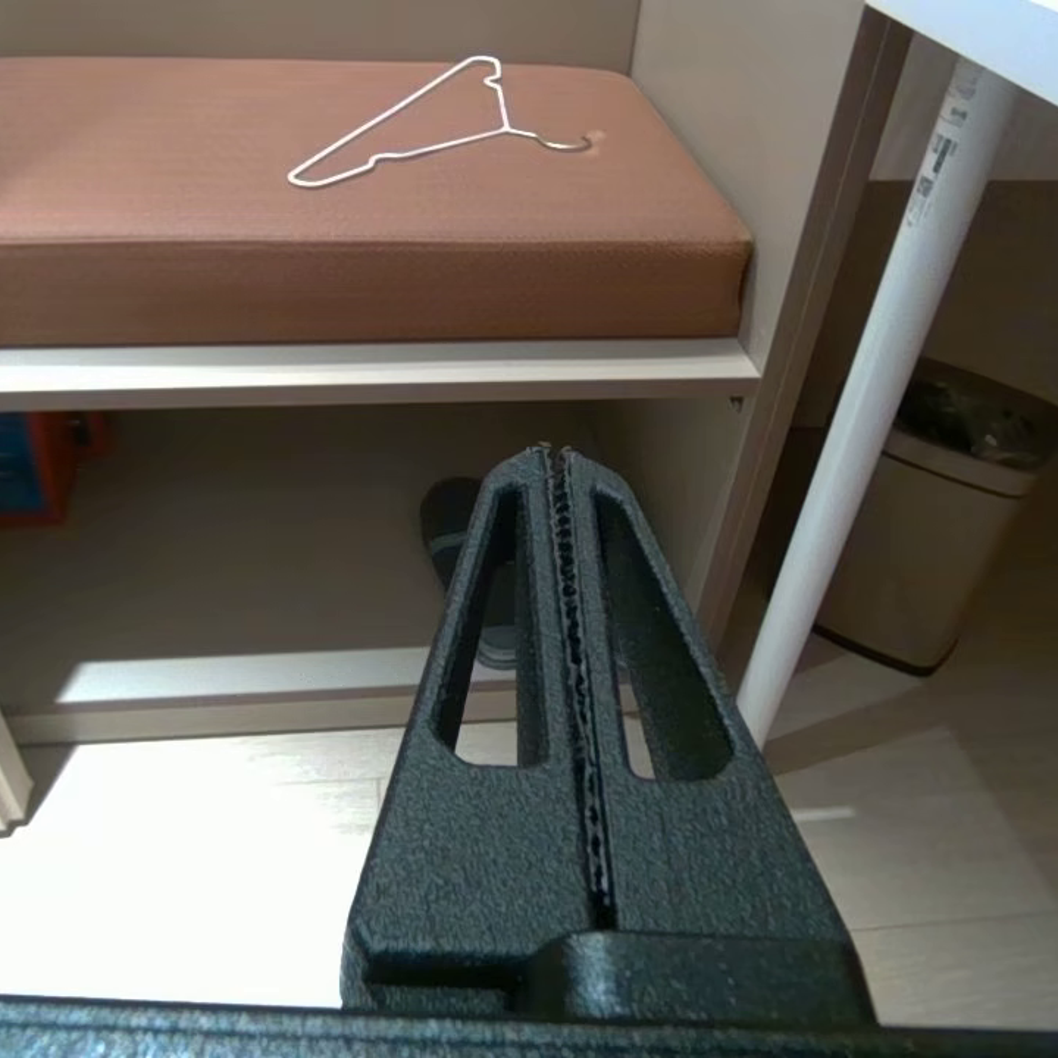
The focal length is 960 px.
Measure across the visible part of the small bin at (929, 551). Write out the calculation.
Actual size ≈ 32.5 cm
Opposite edges: (886, 662), (996, 382)
Apparent size = √((996 - 886)² + (662 - 382)²) = 301 px
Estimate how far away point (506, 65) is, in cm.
102.0
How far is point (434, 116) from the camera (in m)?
0.882
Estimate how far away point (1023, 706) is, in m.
1.040
